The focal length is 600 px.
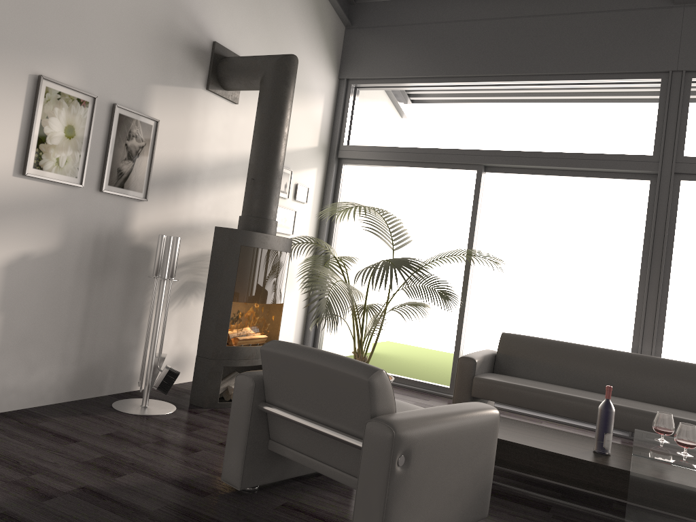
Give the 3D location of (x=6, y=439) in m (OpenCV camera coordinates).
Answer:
(-1.71, 1.01, 3.01)

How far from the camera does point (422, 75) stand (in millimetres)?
6044

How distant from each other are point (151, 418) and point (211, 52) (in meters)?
2.72

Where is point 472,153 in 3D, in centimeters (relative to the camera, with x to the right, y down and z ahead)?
(119, -80, 578)

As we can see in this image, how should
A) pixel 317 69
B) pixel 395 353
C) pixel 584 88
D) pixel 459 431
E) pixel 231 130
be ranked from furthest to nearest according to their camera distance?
pixel 395 353, pixel 584 88, pixel 317 69, pixel 231 130, pixel 459 431

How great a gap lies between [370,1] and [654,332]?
4254 millimetres

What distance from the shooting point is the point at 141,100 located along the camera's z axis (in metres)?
4.10

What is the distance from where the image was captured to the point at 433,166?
5.98 meters

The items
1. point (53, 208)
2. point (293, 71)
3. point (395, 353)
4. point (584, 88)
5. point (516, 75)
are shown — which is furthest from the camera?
point (395, 353)

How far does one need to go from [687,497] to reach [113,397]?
3.41 m

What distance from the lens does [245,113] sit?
5.13 m

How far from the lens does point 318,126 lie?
20.4ft

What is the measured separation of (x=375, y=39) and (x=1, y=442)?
498 cm

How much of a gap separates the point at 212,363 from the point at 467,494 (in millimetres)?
2115

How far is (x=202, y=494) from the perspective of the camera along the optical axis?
266 centimetres

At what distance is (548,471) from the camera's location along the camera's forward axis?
3.21 meters

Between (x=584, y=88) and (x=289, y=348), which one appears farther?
(x=584, y=88)

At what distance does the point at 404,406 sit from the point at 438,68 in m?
3.91

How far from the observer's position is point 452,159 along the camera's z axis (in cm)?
586

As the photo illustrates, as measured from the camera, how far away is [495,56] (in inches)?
225

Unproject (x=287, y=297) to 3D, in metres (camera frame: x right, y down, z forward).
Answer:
(-0.61, 0.59, 6.00)

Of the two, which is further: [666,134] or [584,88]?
[584,88]

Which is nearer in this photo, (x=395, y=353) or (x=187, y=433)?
(x=187, y=433)
